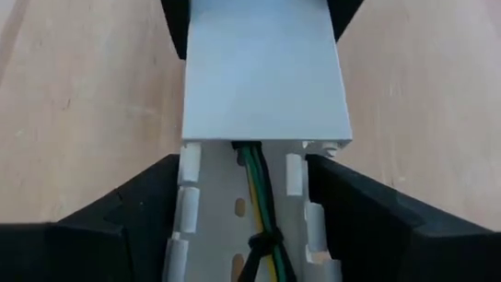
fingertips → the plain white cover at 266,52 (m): 0.04
